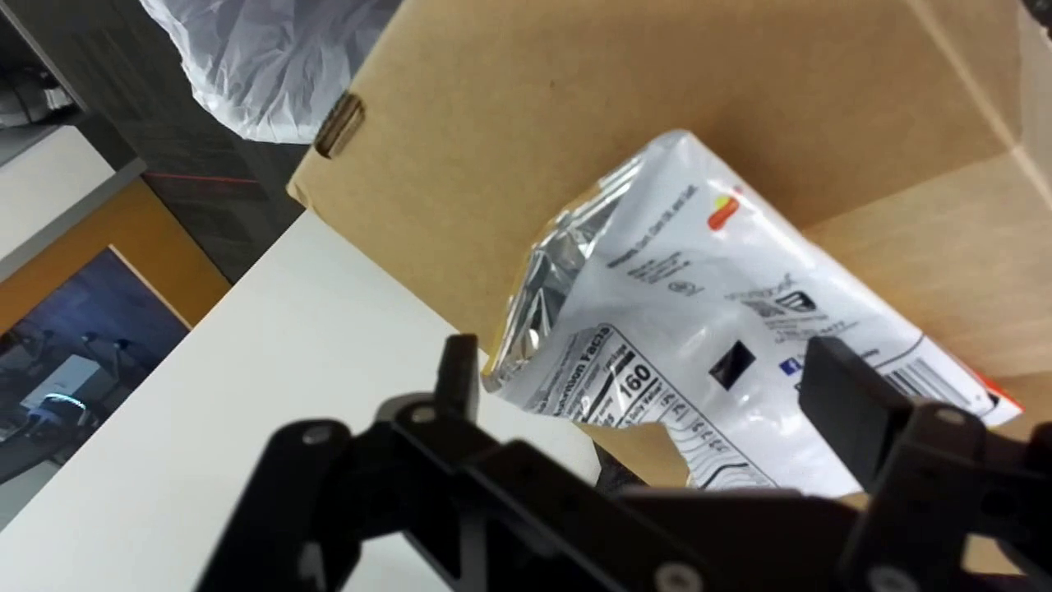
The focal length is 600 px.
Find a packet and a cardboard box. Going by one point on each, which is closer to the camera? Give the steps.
Packet: at (677, 297), depth ≈ 17.6 cm
Cardboard box: at (864, 101), depth ≈ 13.5 cm
Depths: 13.5 < 17.6
Answer: cardboard box
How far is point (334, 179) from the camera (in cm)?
23.7
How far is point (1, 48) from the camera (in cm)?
217.5
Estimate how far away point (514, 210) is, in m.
0.210
